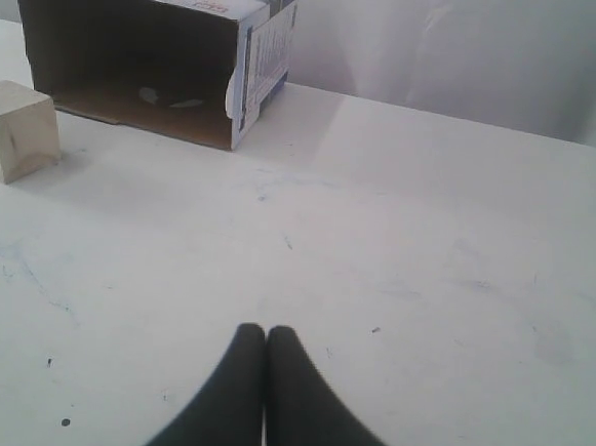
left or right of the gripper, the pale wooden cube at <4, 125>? left
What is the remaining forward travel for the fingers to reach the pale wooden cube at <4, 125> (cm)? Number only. 32.6
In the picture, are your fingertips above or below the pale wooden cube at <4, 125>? below
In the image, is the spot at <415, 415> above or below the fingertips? below
